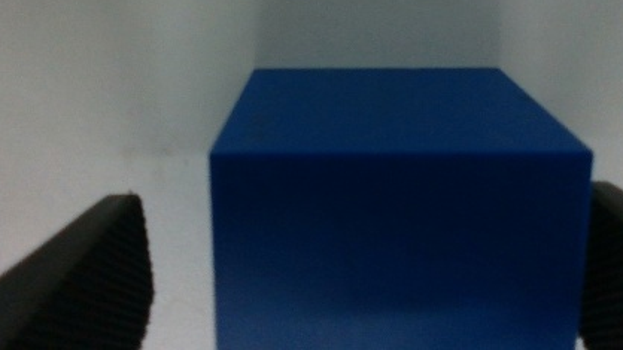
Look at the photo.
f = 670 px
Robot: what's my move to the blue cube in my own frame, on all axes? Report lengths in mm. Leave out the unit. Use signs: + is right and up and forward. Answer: 4, 21, -13
